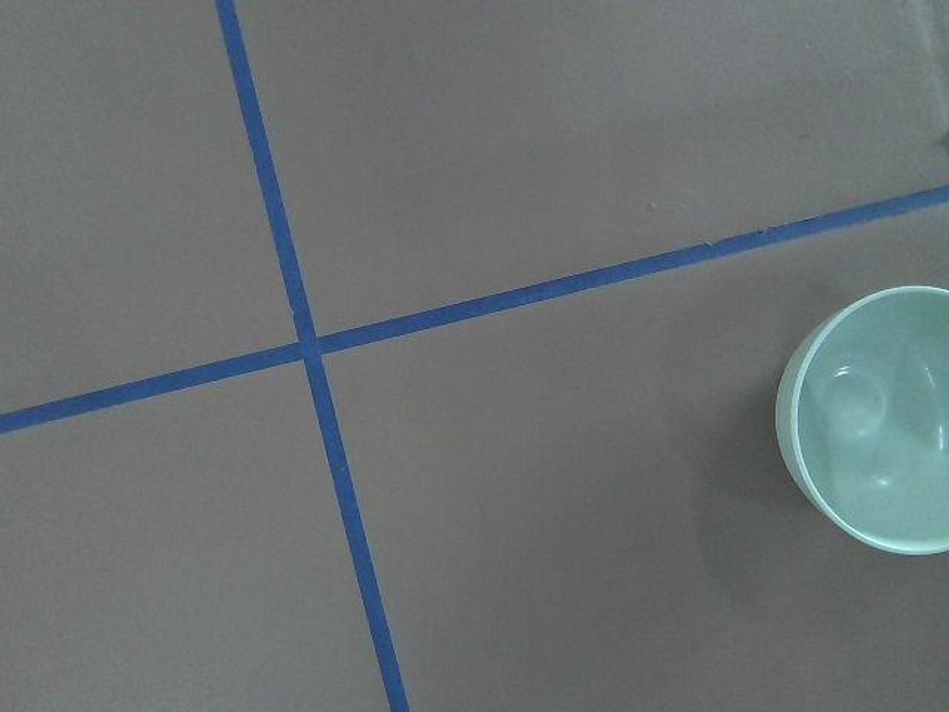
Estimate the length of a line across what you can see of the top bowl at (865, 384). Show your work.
Physical size ≈ 12.3 cm
Edges: (862, 300), (862, 540)
Size in the image = 540 − 300 = 240 px
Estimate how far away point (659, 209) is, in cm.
39.7
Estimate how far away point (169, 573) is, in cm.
37.1
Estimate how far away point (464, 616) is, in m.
0.383
